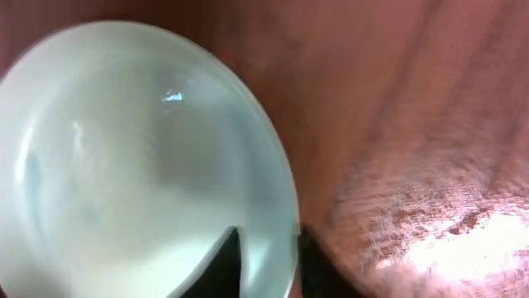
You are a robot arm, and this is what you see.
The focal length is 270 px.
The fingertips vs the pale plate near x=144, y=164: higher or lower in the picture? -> Lower.
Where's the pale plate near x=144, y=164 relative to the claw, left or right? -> Left.
